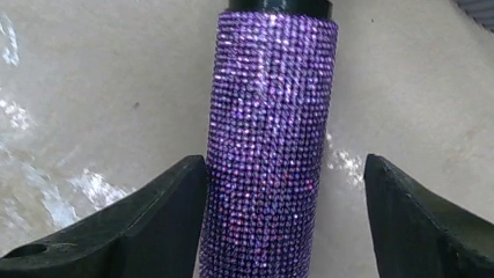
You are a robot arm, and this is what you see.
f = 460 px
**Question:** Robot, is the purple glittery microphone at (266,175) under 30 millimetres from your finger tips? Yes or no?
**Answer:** yes

